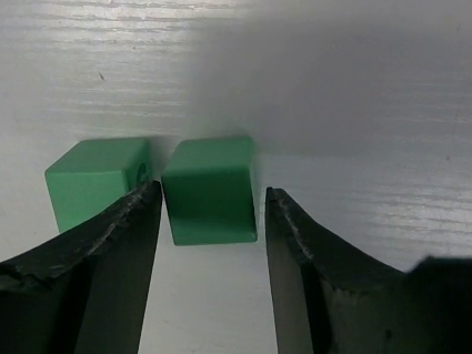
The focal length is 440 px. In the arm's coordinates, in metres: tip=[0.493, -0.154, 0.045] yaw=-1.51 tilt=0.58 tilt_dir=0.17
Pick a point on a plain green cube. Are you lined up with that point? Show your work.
Plain green cube: pixel (100, 169)
Going straight down, the gripper lands at: (209, 193)
Error right in the picture ≈ -0.038 m
Error up in the picture ≈ 0.007 m
Picture right, in the arm's axes = (cos(yaw), sin(yaw)) = (cos(-1.51), sin(-1.51)) = (0.061, -0.998)
Picture up, in the arm's axes = (-sin(yaw), cos(yaw)) = (0.998, 0.061)
Move = error right × picture right + error up × picture up = -0.038 × (0.061, -0.998) + 0.007 × (0.998, 0.061) = (0.005, 0.038) m
Target = tip + move = (0.493, -0.154) + (0.005, 0.038) = (0.498, -0.116) m
Distance to move = √(0.005² + 0.038²) = 0.038 m
Lined up (within 0.02 m)? 0.038 ≥ 0.02, so no
